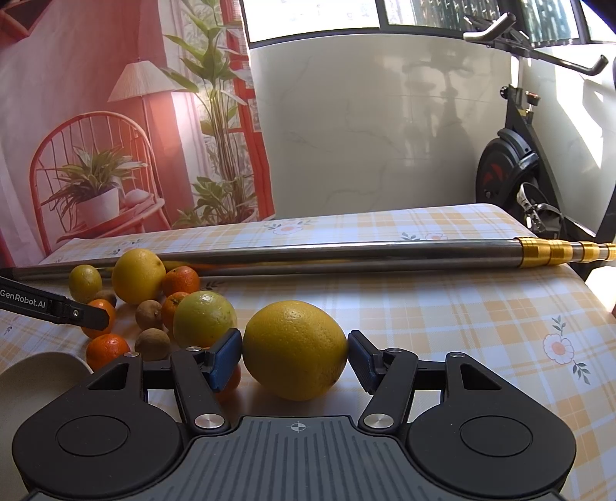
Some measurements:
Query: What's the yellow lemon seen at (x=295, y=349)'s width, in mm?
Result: 49 mm
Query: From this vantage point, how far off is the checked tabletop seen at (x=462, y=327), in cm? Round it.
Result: 18 cm
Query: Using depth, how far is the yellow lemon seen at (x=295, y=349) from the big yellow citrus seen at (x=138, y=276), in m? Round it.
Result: 0.20 m
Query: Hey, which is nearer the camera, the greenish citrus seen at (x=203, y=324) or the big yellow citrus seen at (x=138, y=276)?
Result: the greenish citrus
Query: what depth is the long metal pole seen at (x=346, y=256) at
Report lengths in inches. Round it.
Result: 10 in
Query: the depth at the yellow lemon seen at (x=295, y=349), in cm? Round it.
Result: 12 cm
